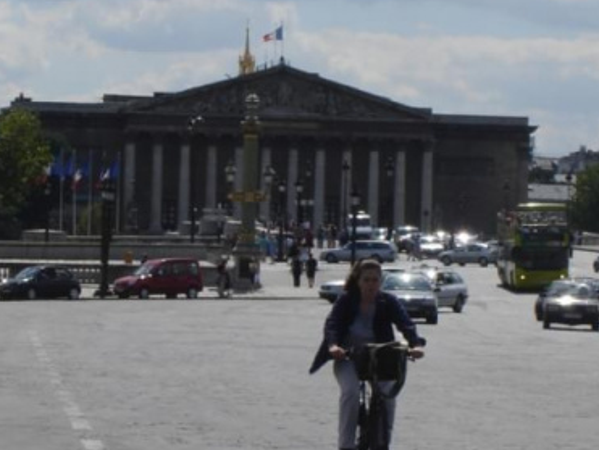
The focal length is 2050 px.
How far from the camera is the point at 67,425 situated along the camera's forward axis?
1991 cm

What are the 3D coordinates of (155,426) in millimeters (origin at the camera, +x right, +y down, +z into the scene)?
(-1394, 1957, 19950)

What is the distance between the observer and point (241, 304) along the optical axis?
224 feet

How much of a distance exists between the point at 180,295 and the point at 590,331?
89.3 feet

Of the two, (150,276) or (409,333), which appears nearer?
(409,333)

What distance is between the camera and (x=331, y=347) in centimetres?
1458

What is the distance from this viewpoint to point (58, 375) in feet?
91.4

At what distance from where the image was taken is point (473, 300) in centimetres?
7462

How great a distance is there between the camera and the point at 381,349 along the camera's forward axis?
14.4 meters

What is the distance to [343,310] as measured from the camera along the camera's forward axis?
14.7m

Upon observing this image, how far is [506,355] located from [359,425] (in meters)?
22.4

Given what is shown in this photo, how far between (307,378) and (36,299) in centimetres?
4458

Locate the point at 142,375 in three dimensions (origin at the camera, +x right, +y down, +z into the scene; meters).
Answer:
(-2.14, 2.06, 28.14)

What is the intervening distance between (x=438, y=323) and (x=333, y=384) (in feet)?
93.0

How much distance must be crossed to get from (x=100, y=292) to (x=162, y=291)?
2351mm

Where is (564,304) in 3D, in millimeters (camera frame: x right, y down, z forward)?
(6750, 2016, 52415)

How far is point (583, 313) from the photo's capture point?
5217cm

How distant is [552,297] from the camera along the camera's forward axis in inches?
2093

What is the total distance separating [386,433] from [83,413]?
7.59 metres

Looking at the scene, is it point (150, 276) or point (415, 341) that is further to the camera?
point (150, 276)
